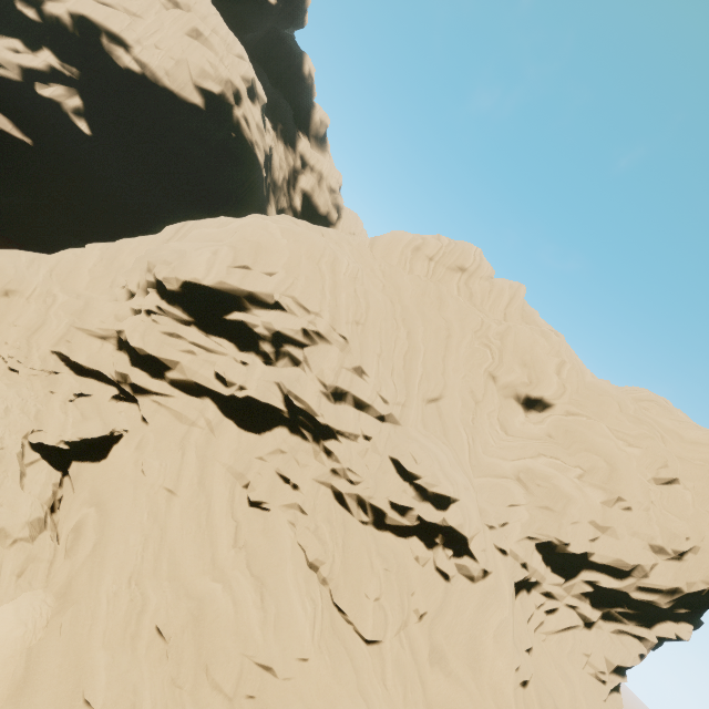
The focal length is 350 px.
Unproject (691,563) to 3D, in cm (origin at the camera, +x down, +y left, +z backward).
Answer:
(1071, -1731, -1819)

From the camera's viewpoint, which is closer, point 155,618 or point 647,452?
point 155,618

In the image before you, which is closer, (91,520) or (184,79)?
(91,520)

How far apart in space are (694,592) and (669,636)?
2.82 metres

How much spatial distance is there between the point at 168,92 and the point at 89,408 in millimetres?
44008

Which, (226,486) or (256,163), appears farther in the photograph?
(256,163)

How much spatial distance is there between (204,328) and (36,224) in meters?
42.9

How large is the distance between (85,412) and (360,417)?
566 inches

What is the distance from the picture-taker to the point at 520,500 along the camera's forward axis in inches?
750

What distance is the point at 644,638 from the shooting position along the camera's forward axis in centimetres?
1880

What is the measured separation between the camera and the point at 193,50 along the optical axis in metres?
45.1

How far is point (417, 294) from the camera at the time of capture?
88.9 feet

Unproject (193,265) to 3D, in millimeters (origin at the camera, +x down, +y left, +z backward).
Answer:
(-4850, 8767, -19281)

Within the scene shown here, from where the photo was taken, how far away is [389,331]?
74.4 feet

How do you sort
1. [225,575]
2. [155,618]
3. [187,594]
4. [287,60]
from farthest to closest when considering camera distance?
[287,60] → [225,575] → [187,594] → [155,618]

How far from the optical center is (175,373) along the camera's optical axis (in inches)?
763

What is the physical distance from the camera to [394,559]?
17859mm

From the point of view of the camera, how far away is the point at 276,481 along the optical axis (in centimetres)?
1875

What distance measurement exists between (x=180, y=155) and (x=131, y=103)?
8105mm

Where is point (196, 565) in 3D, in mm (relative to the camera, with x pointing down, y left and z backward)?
(9232, 6906, -15508)

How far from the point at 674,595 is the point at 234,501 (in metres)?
23.0

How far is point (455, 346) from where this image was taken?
85.1 feet

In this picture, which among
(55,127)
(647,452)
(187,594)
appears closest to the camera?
(187,594)
